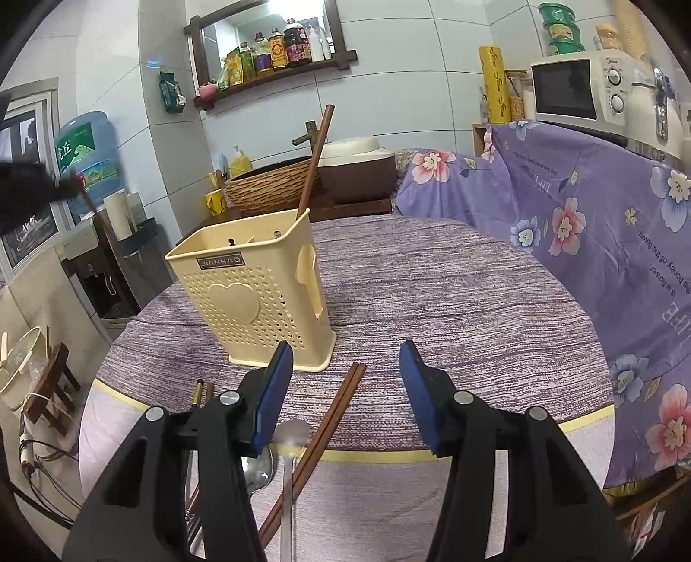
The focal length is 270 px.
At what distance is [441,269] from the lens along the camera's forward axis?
1.264ft

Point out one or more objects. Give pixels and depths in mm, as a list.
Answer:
- cream perforated holder (255, 298): 223 mm

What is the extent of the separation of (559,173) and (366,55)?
3.017 ft

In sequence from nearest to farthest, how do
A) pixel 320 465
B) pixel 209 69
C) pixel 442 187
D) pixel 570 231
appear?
pixel 320 465 → pixel 570 231 → pixel 442 187 → pixel 209 69

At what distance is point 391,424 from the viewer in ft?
0.67

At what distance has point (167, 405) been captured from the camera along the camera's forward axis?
24.6 centimetres

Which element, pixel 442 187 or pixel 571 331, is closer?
pixel 571 331

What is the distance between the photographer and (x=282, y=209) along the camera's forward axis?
856 mm

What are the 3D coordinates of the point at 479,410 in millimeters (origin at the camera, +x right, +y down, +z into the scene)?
(41, 40, 67)

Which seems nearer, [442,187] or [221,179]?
[442,187]

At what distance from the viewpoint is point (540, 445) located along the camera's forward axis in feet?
0.16

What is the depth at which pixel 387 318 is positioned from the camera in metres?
0.32

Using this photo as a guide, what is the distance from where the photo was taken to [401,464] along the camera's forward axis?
0.17 m

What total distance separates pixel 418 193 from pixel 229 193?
2.096 feet

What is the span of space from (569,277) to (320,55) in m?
1.17

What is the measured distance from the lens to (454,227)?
18.92 inches

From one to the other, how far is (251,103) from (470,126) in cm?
103.4

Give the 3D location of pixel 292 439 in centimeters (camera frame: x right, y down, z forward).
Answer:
(-4.8, 14.4, 20.4)
